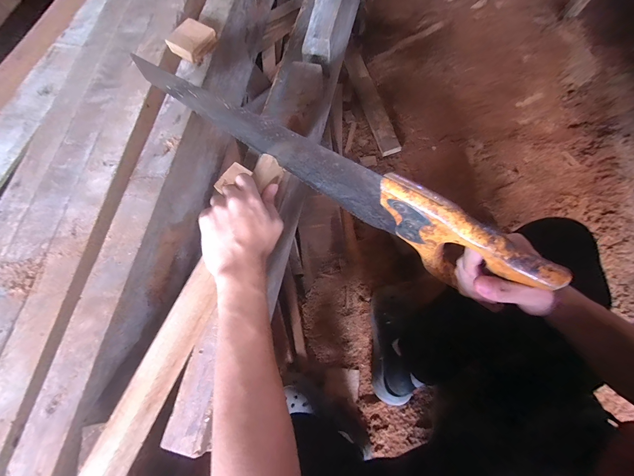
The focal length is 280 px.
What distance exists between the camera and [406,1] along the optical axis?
3.660 ft

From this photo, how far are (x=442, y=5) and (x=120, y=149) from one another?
1295 millimetres

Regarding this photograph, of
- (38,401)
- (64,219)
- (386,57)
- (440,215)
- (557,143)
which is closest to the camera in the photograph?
(440,215)

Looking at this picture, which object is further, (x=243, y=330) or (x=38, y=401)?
(x=38, y=401)

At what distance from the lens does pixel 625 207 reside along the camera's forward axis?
0.750 meters

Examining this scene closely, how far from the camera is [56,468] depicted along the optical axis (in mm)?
294

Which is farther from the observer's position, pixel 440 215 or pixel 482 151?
pixel 482 151

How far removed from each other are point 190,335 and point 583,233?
24.74 inches

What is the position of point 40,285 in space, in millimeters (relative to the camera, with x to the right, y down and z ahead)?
(-355, 61, 358)

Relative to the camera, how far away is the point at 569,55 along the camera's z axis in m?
0.920

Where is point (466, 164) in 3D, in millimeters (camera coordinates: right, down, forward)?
(447, -218, 830)

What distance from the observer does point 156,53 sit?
0.475 metres

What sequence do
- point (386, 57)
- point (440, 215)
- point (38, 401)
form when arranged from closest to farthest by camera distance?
1. point (440, 215)
2. point (38, 401)
3. point (386, 57)

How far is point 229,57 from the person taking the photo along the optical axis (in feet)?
1.740

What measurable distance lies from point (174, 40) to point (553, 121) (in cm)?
106.0

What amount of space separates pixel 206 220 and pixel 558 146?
1039 mm

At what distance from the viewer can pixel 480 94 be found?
0.910m

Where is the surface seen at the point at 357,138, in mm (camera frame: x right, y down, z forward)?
(126, -311, 873)

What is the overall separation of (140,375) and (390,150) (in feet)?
2.550

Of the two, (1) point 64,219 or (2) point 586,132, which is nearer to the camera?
(1) point 64,219

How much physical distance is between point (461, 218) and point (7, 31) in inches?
47.24

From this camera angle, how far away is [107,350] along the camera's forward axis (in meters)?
0.346

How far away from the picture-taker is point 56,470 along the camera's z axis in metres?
0.296
